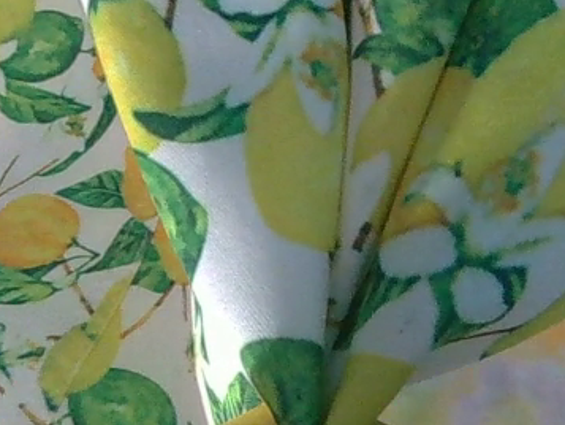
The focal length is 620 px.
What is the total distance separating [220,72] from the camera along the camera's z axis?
7.2 centimetres

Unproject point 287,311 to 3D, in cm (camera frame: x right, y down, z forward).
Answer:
(0.1, 1.1, 7.1)

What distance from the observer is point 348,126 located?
7.4cm

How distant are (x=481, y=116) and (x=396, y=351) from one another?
2.9 cm

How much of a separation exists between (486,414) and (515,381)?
0.01m

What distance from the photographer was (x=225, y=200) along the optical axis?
7.3 cm

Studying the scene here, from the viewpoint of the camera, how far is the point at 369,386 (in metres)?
0.07

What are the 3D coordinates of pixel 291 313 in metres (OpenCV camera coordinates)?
(0.001, 0.012, 0.071)

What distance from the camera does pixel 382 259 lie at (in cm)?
7.2

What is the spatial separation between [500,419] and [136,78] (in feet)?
0.62

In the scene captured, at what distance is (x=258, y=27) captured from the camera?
0.237 feet

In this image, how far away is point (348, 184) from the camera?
7.3 cm

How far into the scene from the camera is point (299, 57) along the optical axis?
0.07 m

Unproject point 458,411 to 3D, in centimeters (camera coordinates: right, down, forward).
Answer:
(6.0, 6.7, 20.9)

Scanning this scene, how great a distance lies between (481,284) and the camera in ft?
0.24

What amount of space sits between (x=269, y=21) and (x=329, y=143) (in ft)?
0.05
